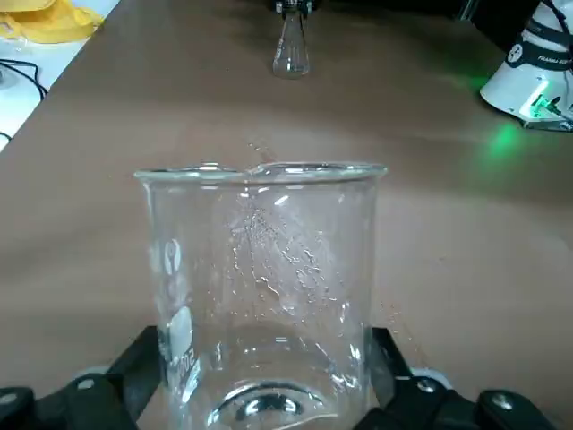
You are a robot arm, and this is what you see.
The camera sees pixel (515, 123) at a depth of 0.793 metres.
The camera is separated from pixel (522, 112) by 0.782 metres.
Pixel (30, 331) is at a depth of 0.351 metres.
